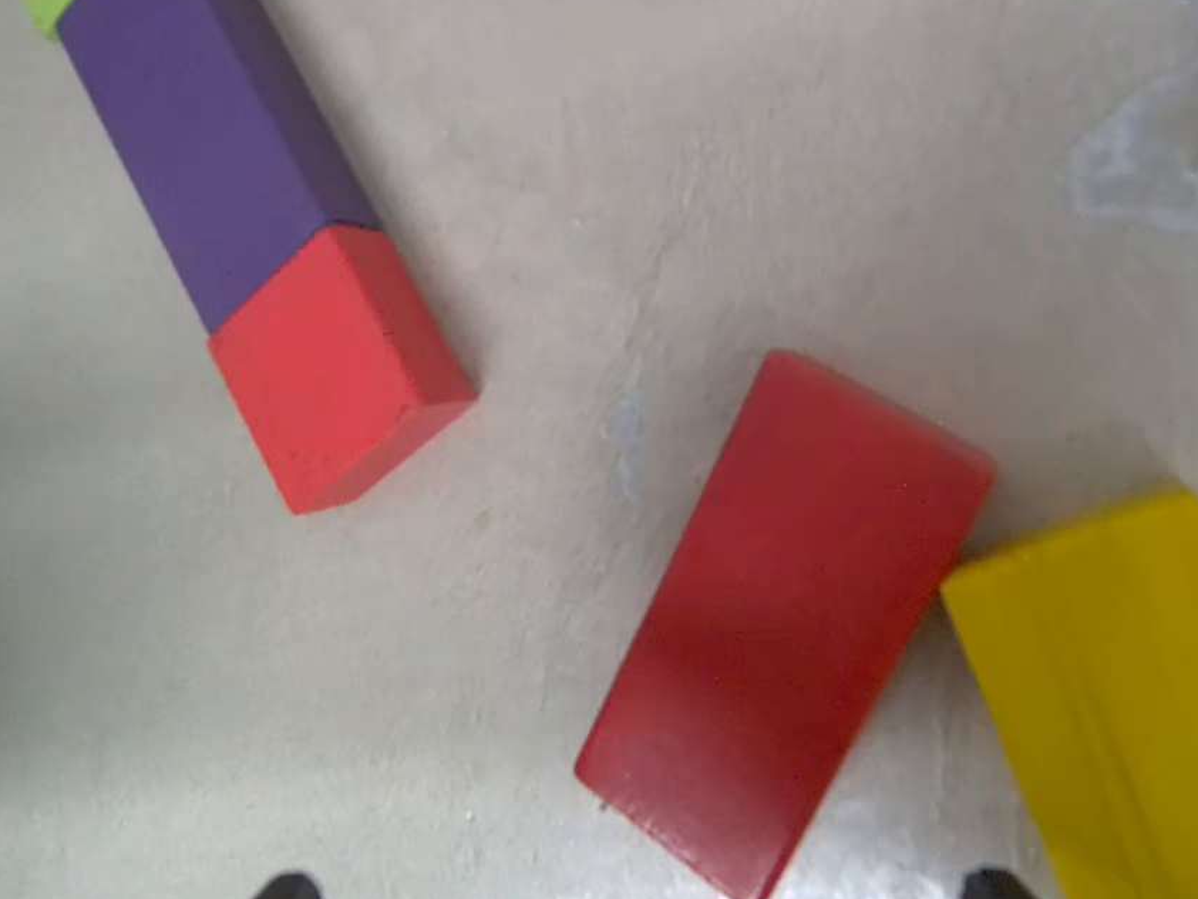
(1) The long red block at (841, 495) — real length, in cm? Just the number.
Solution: 6.1
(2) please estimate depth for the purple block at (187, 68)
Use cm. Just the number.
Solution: 15.3
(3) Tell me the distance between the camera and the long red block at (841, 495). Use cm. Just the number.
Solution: 11.7
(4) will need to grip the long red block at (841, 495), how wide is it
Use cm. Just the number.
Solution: 3.0
